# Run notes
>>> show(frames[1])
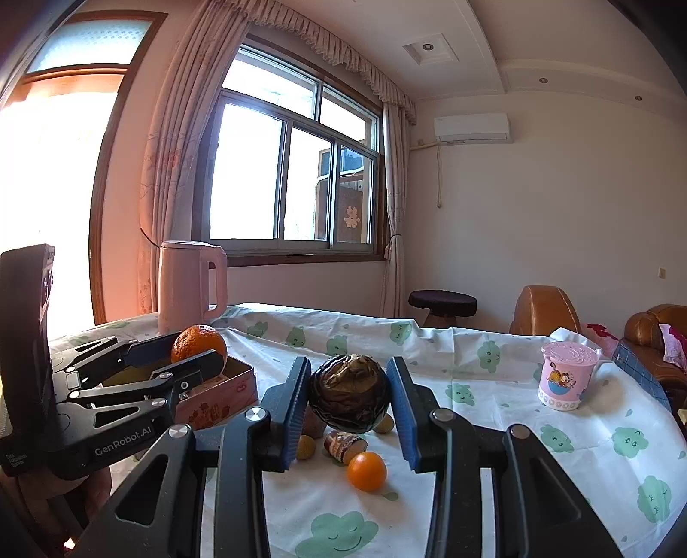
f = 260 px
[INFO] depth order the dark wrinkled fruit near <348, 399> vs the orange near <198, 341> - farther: the orange
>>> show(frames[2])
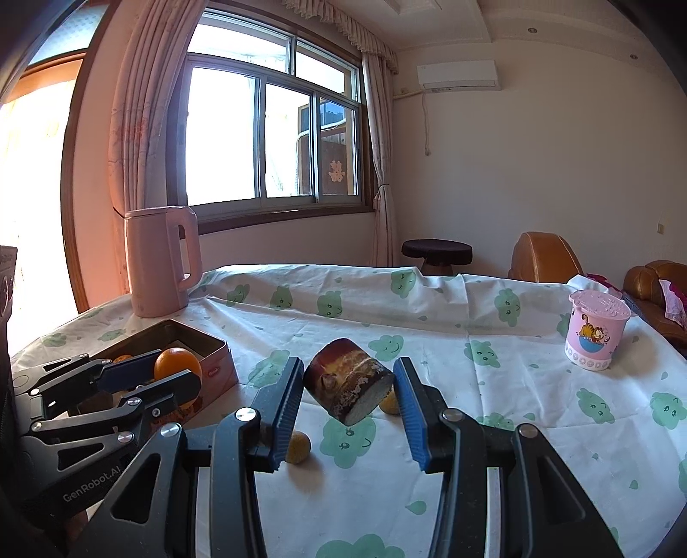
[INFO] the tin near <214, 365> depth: 23.5 centimetres
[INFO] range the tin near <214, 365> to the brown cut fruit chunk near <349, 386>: 19.2 centimetres
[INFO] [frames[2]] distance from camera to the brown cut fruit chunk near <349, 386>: 10.2 centimetres
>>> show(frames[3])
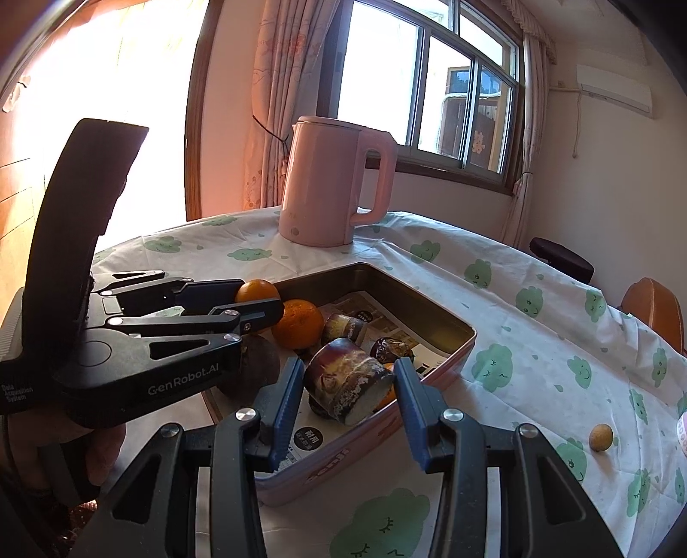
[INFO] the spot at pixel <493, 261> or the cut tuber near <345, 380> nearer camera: the cut tuber near <345, 380>
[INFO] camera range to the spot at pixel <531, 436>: 5.8 centimetres
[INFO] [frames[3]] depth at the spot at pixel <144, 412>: 6.5 centimetres
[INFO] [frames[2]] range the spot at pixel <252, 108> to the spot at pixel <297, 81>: 44.2 centimetres
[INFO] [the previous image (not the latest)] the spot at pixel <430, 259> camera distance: 199.3 centimetres
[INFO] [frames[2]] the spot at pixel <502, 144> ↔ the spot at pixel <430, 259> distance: 130.0 centimetres
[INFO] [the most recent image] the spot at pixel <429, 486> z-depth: 12.6 centimetres
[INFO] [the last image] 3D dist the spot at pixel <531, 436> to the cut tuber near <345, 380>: 7.4 centimetres
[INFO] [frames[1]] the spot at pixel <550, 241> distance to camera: 178.9 centimetres
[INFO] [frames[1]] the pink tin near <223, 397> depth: 27.4 centimetres
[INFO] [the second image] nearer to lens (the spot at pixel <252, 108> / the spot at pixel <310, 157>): the spot at pixel <252, 108>
